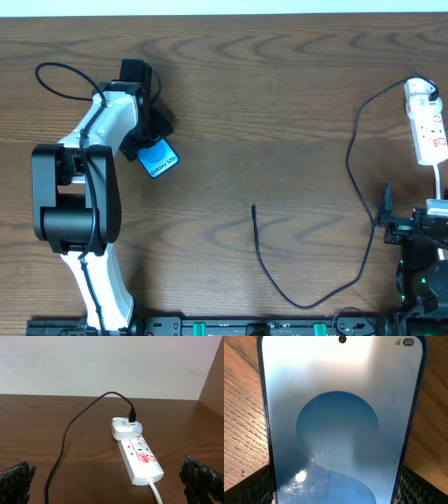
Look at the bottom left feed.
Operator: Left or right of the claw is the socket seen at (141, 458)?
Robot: Right
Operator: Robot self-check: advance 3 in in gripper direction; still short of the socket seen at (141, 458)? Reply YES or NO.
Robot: YES
